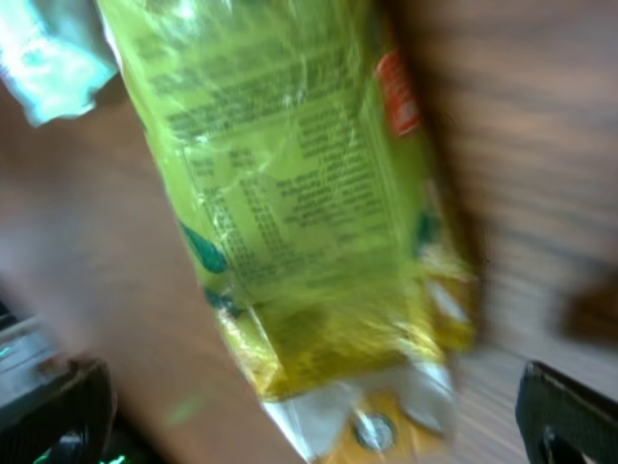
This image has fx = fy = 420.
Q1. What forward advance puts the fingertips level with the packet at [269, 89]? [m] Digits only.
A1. 0.017

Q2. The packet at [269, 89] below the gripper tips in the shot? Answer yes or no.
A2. No.

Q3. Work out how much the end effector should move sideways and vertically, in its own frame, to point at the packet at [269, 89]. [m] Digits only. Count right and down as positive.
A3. -0.009, -0.062

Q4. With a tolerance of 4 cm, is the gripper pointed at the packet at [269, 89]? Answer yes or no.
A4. No.

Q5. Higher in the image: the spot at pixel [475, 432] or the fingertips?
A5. The fingertips.

